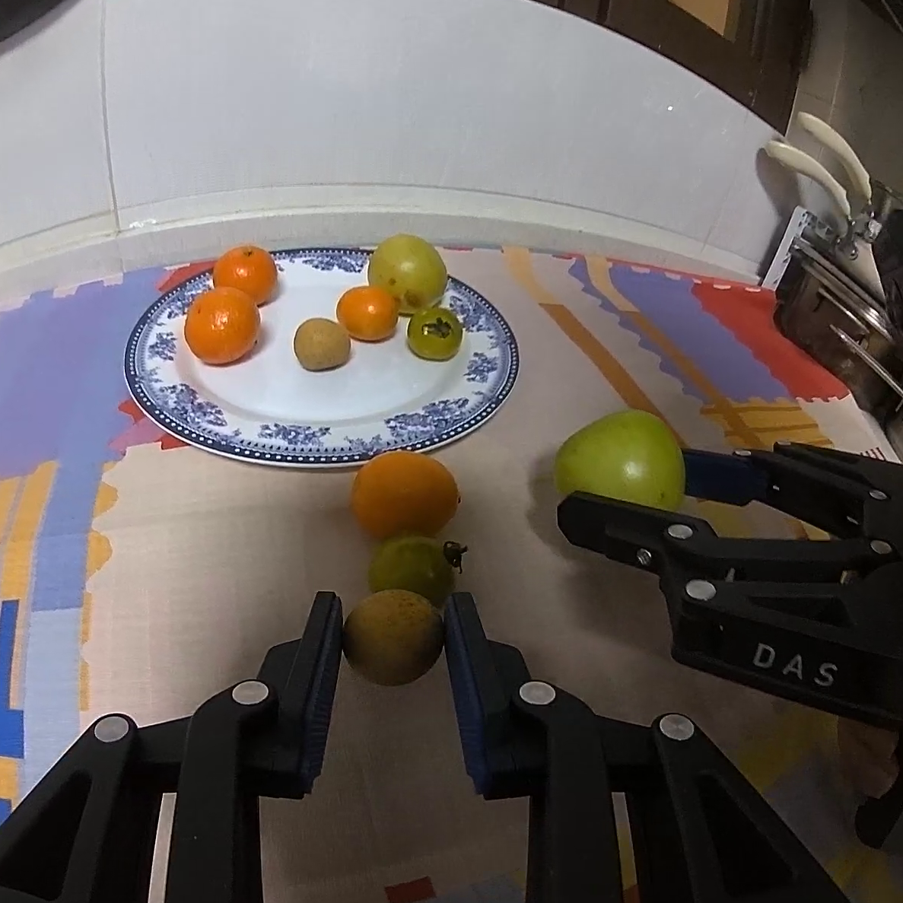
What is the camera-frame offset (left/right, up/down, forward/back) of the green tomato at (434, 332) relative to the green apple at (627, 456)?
5.5 cm to the left, 7.0 cm up, 9.5 cm forward
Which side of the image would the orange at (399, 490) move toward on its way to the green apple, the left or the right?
right
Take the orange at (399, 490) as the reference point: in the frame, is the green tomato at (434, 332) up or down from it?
up
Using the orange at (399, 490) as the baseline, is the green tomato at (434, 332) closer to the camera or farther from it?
farther
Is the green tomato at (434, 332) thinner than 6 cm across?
yep
